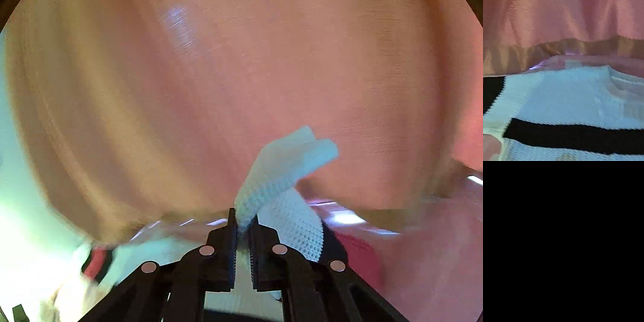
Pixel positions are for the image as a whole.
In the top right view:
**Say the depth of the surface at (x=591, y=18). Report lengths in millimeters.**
373

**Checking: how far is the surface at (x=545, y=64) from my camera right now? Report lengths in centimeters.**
47.1

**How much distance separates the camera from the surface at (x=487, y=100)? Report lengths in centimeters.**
38.2

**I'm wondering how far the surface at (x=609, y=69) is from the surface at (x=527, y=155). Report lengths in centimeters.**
25.0

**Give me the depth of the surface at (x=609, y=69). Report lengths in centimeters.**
40.4

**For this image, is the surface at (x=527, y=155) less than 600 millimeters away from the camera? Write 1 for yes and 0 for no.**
1

